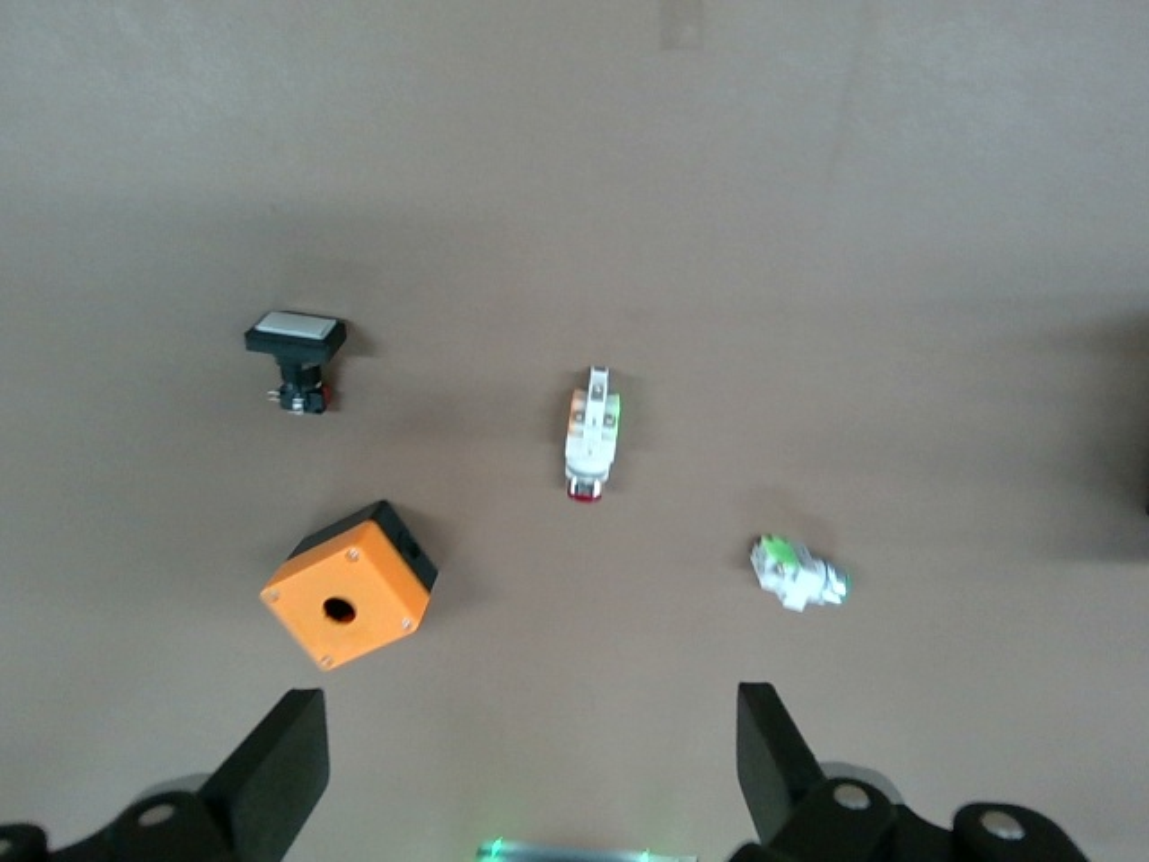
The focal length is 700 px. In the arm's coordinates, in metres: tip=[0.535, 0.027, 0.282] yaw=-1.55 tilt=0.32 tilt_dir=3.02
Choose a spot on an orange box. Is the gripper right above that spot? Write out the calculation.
Orange box: pixel (349, 593)
Spot straight below the gripper: (584, 348)
Error right in the image ≈ -0.148 m
Error up in the image ≈ -0.139 m
Image right, in the arm's axes = (cos(yaw), sin(yaw)) = (cos(-1.55), sin(-1.55)) = (0.021, -1.000)
Image up, in the arm's axes = (-sin(yaw), cos(yaw)) = (1.000, 0.021)
Move = error right · image right + error up · image up = -0.148 · (0.021, -1.000) + (-0.139) · (1.000, 0.021) = (-0.142, 0.145) m
New position = tip + move = (0.535, 0.027) + (-0.142, 0.145) = (0.393, 0.172) m
Length of the move = √((-0.142)² + 0.145²) = 0.203 m
Lined up (within 0.02 m)? 0.203 ≥ 0.02, so no
